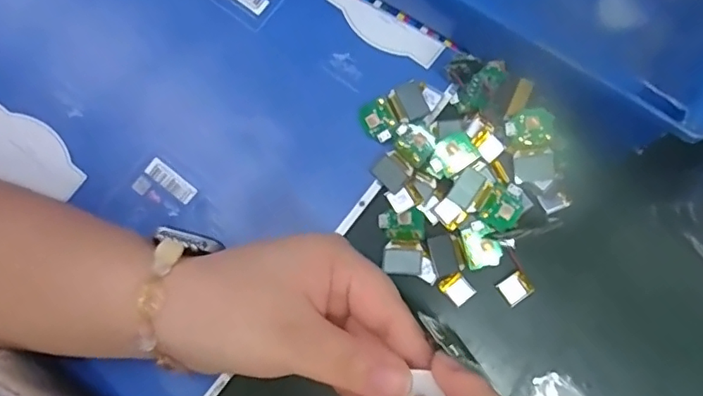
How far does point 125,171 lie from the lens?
13.03 inches

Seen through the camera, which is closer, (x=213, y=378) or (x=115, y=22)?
(x=213, y=378)

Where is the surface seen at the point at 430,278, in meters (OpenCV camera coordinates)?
(0.044, 0.045, 0.313)

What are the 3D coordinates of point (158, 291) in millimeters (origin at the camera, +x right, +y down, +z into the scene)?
(-83, 40, 242)

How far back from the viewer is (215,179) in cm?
32.7

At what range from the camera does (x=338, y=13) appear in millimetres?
343

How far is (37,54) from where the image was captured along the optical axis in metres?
0.348

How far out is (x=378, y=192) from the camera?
1.051ft

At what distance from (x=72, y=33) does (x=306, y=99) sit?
0.155 metres

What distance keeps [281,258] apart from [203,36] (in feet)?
0.558

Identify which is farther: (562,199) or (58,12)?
(58,12)

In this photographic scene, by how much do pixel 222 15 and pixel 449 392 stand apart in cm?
25.4

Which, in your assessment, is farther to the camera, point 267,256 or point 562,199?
point 562,199

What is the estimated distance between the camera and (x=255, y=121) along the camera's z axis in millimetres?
331

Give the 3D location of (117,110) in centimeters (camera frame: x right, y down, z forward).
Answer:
(-14.1, -5.3, 34.1)

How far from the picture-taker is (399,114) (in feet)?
1.052

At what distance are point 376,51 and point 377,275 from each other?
0.151 m

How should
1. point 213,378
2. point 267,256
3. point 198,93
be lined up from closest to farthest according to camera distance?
point 267,256 < point 213,378 < point 198,93

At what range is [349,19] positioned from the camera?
34.1 centimetres

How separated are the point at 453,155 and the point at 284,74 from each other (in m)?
0.109

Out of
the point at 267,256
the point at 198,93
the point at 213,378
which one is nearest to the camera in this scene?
the point at 267,256

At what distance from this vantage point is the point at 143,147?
0.334 metres

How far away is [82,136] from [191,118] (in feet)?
0.216
